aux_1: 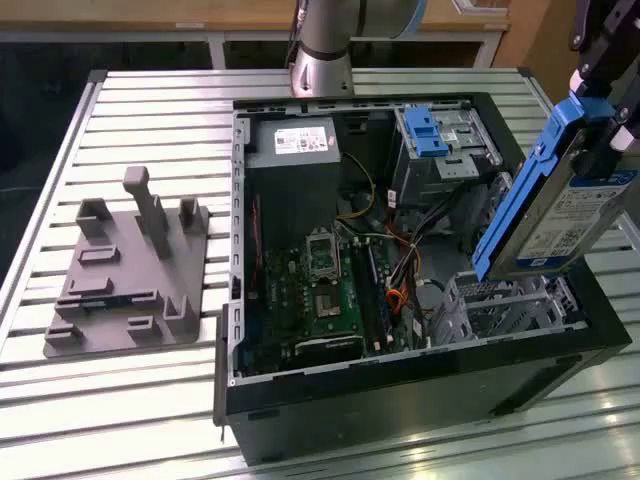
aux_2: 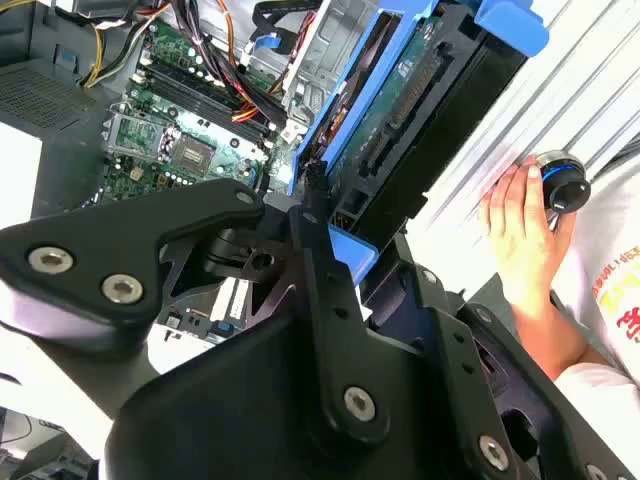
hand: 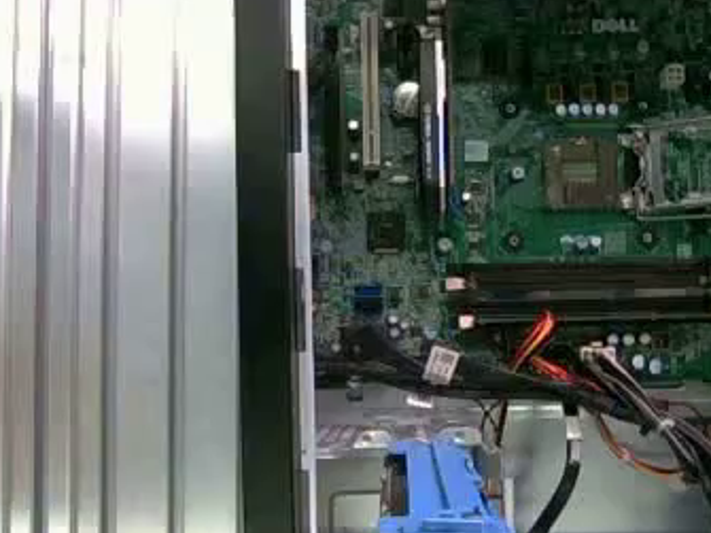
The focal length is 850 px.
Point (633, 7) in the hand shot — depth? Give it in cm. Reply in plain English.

It's roughly 47.8cm from the lens.

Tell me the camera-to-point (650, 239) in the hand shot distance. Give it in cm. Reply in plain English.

Its depth is about 46.5cm.

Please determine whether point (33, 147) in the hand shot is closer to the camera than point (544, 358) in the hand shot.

no

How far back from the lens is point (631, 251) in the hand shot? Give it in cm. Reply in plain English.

Its depth is about 46.5cm.

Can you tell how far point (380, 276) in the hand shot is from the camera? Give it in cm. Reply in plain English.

I'd say 47.0cm.

